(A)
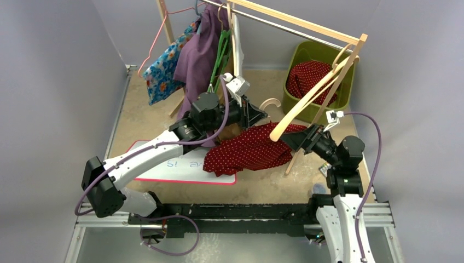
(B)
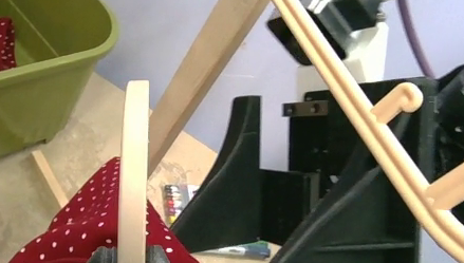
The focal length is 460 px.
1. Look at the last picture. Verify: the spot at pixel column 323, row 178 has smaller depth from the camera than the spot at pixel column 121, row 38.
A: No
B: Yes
B: Yes
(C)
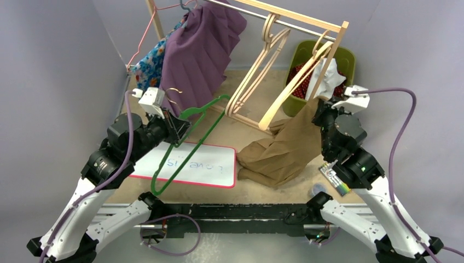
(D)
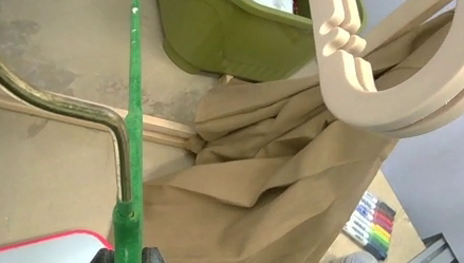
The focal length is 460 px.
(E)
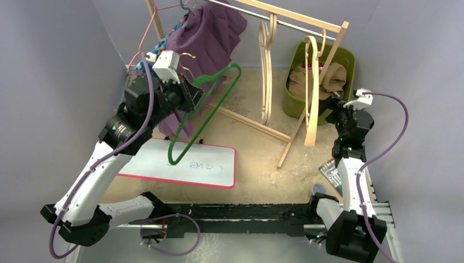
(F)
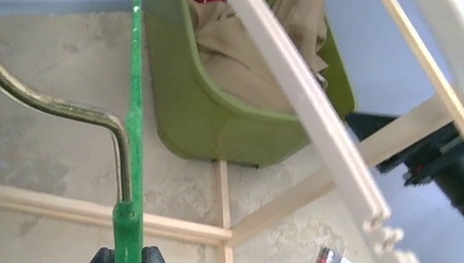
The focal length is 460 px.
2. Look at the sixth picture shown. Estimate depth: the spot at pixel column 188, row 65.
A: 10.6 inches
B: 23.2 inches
B: 23.2 inches
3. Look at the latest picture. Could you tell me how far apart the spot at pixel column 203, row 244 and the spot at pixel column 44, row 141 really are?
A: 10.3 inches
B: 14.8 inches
A: 10.3 inches
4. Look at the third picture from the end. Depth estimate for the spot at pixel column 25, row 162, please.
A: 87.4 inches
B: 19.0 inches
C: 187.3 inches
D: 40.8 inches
B: 19.0 inches
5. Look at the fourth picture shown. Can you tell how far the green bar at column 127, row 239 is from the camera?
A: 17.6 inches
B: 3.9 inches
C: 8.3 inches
B: 3.9 inches
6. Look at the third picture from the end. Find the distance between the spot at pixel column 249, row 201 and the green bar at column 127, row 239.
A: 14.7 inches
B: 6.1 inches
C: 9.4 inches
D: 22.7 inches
A: 14.7 inches
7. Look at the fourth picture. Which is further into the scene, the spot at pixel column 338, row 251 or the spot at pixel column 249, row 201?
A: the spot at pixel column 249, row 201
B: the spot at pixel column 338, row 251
B: the spot at pixel column 338, row 251
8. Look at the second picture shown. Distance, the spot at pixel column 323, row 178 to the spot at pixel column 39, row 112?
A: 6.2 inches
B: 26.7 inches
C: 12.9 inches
C: 12.9 inches
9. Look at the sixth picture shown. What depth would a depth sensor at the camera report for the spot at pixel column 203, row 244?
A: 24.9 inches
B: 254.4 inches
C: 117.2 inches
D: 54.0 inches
A: 24.9 inches
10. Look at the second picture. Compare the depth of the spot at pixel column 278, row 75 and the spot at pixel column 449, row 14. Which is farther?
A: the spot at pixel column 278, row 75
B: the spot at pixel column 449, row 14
A: the spot at pixel column 278, row 75
